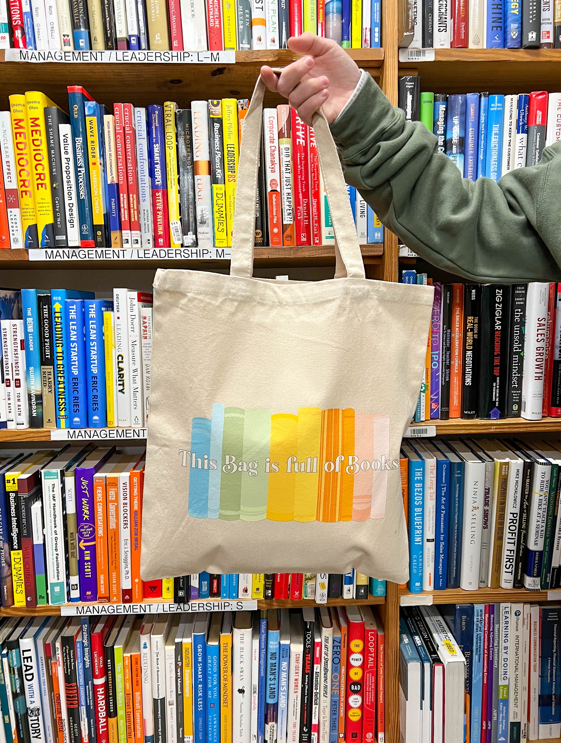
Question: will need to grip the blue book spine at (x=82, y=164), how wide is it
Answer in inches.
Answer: 0.9

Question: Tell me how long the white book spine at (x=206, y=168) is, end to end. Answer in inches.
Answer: 9.5

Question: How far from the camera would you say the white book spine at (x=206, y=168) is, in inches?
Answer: 38.7

